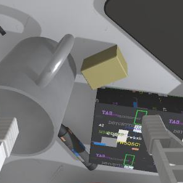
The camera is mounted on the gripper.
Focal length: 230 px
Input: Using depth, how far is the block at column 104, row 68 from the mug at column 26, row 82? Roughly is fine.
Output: About 85 mm, straight-line.
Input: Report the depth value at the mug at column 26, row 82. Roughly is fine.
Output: Roughly 180 mm.
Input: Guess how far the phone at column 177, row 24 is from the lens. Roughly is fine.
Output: It's roughly 217 mm from the lens.
